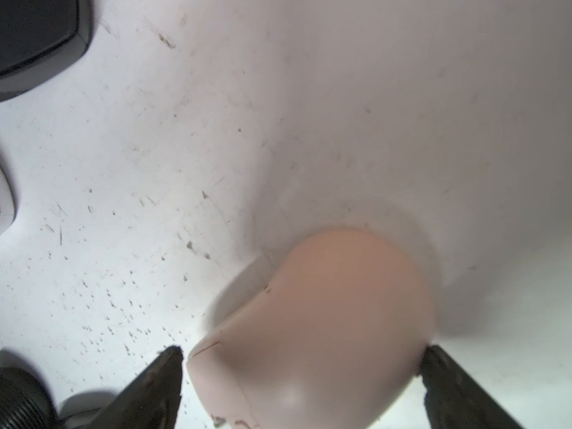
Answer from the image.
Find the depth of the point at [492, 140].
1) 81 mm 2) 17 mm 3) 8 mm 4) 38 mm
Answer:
1) 81 mm
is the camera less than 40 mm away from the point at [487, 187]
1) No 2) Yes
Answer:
1) No
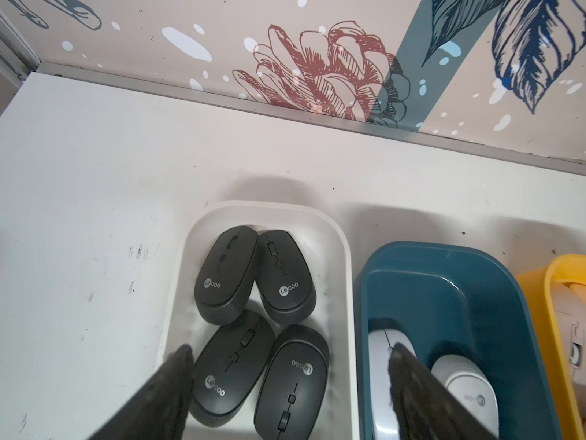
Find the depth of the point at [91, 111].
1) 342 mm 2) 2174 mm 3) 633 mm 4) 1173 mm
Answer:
1) 342 mm
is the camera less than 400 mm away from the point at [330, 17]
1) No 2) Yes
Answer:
2) Yes
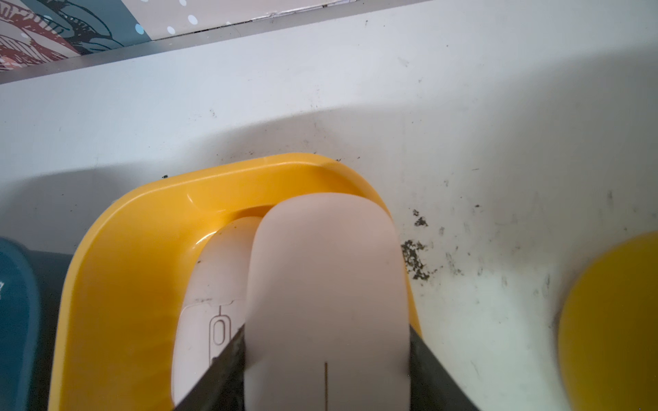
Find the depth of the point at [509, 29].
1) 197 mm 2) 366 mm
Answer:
1) 197 mm
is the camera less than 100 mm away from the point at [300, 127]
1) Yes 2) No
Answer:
2) No
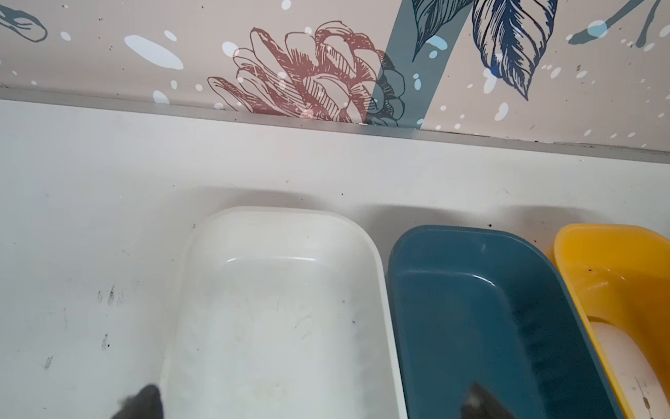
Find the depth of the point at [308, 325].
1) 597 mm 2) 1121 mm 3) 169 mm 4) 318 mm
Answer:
4) 318 mm
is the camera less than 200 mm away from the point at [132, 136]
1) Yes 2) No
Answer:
2) No
